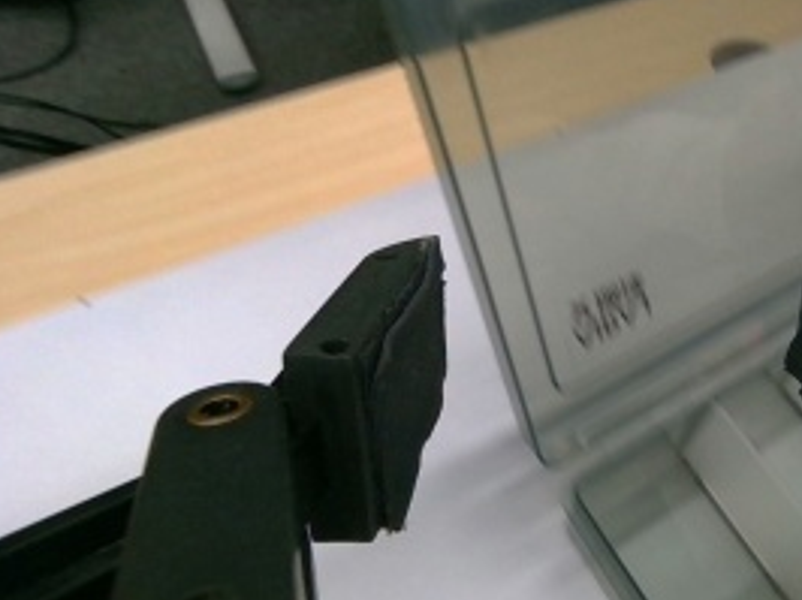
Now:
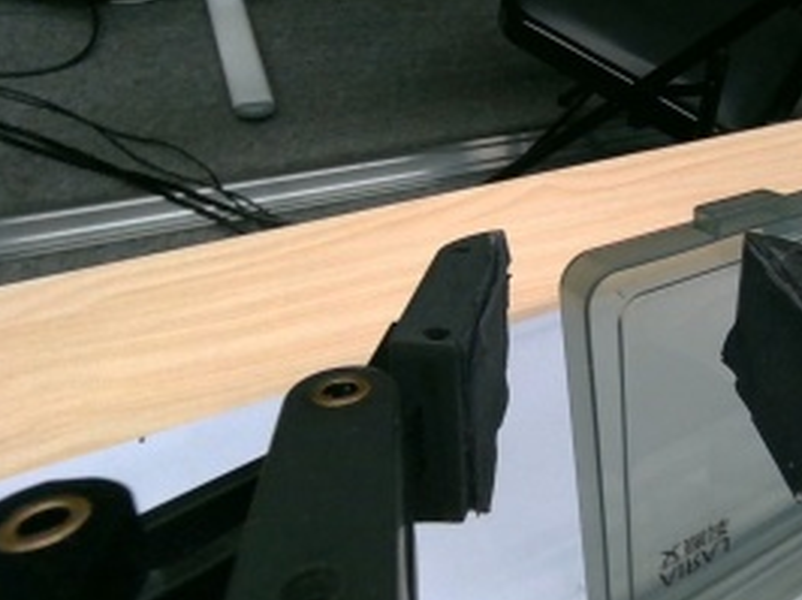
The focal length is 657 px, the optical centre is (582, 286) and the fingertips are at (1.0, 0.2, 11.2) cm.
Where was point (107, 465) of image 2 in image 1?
[54, 336]
